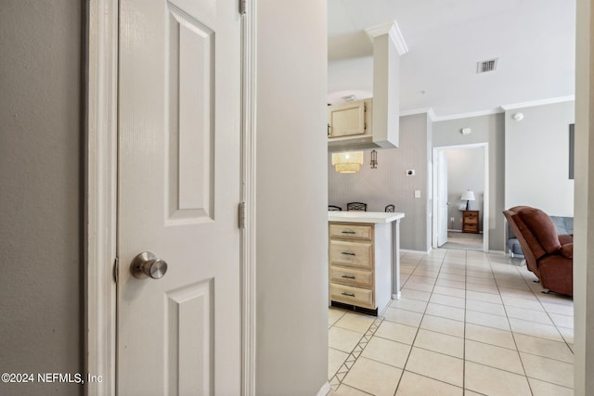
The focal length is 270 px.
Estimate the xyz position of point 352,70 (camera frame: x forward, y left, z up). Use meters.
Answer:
(3.58, -0.74, 1.71)

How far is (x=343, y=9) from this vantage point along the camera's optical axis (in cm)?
241

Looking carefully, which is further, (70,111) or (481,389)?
(481,389)

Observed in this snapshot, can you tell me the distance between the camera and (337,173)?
603 centimetres

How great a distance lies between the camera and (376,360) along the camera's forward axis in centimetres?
181

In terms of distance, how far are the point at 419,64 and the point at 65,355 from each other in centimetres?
403

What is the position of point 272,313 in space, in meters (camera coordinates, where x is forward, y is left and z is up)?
(1.08, 0.10, -0.47)

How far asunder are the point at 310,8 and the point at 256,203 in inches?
40.4

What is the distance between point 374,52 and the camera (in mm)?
2764

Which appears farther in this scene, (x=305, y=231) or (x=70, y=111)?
(x=305, y=231)

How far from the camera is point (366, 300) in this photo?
8.09 feet

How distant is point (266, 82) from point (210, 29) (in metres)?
0.28

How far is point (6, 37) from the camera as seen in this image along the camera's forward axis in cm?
46

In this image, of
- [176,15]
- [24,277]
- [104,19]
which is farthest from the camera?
[176,15]

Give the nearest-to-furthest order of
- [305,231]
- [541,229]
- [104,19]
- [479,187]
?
[104,19], [305,231], [541,229], [479,187]

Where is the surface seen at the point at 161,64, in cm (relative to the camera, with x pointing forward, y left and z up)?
(69, 35, 35)

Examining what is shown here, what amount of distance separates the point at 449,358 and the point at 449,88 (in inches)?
152

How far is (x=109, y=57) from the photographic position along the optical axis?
0.58 metres

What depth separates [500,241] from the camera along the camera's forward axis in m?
5.05

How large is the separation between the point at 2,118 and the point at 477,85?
16.5 ft

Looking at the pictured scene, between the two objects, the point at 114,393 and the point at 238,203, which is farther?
the point at 238,203

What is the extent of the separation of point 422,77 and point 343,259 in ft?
9.50

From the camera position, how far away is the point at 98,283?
564 mm
